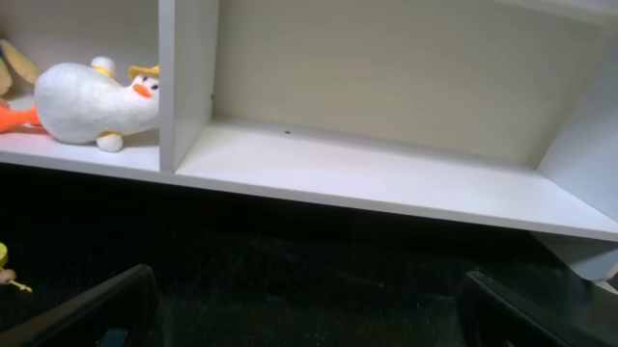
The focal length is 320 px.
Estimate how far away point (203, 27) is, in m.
0.328
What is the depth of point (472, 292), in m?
0.089
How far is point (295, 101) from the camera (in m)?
0.456
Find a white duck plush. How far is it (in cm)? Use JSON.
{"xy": [89, 110], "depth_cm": 27.6}
